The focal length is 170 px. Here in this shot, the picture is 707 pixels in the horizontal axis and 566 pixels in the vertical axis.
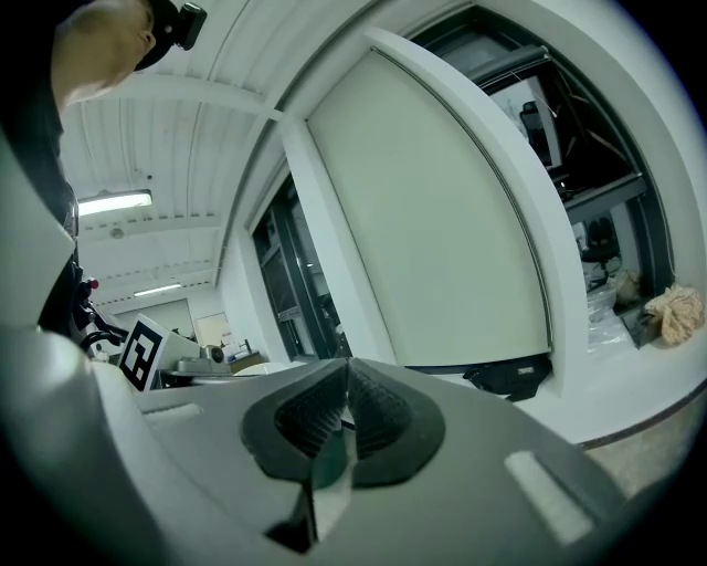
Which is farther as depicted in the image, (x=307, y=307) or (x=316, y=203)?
(x=307, y=307)

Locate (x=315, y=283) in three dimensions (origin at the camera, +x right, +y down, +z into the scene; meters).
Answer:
(-0.370, 0.034, 1.583)

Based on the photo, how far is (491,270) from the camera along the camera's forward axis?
0.519 m

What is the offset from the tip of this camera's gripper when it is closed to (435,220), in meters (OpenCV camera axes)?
(0.341, -0.295, 0.510)

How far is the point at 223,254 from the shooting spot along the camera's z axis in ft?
8.416

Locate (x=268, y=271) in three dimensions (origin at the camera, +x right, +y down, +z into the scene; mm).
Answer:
(-1027, -104, 1891)

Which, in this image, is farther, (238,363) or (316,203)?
(238,363)

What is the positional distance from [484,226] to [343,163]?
78.8cm

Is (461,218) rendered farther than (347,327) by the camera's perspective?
No

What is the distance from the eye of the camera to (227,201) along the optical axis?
163.1 centimetres

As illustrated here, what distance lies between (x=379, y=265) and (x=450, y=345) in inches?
19.65

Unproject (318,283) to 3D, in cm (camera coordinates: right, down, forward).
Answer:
(-33.2, 3.4, 155.9)

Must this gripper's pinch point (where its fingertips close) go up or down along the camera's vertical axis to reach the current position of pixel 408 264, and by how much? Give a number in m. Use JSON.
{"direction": "up", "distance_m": 0.121}

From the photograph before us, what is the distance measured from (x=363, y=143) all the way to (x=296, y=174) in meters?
0.467

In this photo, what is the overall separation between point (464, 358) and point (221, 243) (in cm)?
319.7

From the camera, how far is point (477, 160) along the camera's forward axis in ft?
1.511

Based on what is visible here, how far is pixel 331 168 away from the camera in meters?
0.889

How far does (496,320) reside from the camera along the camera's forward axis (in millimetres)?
524

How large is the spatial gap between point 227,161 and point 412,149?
172.8 cm

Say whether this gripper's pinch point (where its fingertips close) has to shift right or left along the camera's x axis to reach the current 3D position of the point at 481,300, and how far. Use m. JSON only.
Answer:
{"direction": "right", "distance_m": 0.505}

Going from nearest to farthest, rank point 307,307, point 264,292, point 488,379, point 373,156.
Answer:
point 488,379 < point 373,156 < point 307,307 < point 264,292

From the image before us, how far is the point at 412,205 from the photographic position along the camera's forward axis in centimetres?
66.1

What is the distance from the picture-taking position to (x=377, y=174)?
727 mm

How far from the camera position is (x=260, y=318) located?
180.5cm

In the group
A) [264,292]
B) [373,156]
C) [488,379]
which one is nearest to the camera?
[488,379]

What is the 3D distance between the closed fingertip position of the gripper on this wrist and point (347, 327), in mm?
768

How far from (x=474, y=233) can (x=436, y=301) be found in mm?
313
